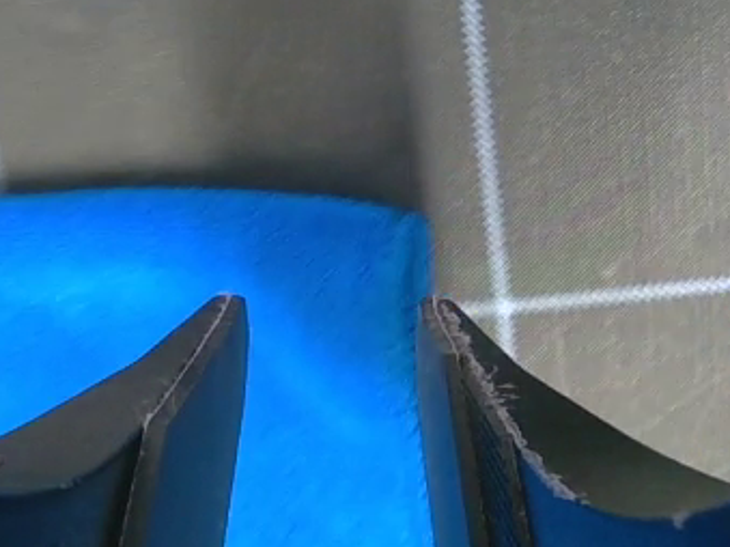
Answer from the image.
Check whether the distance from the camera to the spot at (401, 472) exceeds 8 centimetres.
Yes.
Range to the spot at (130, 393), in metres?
Approximately 0.096 metres.
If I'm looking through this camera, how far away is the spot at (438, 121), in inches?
Approximately 6.5 inches.
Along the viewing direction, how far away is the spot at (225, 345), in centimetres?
Approximately 11.9 centimetres.
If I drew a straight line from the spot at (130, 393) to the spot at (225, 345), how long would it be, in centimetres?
Approximately 2.5 centimetres.
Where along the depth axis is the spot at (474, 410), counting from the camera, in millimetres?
Approximately 99 millimetres.
